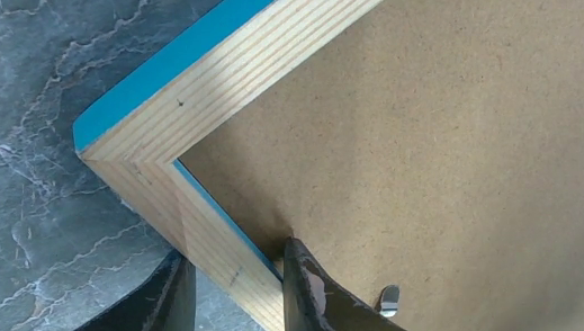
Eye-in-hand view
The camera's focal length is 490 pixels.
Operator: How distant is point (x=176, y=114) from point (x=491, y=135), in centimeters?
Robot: 10.4 centimeters
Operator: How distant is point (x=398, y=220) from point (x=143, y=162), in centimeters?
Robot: 9.0 centimeters
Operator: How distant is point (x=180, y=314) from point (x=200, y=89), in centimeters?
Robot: 5.0 centimeters
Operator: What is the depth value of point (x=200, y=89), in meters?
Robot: 0.109 meters
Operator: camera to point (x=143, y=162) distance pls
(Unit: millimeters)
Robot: 113 millimeters
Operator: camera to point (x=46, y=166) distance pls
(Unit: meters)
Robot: 0.118 meters
